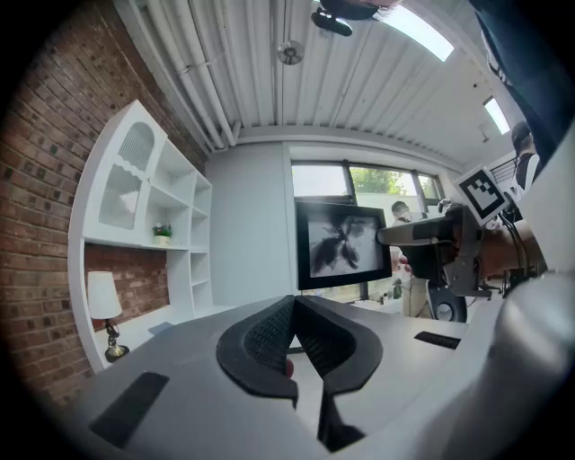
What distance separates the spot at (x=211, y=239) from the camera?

1.47 m

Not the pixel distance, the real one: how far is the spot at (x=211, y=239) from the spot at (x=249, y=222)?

0.50 m

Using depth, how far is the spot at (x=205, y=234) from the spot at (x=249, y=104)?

1.55 m

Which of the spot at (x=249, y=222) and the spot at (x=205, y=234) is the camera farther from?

the spot at (x=249, y=222)

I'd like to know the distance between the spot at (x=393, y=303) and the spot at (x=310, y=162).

2.39 m

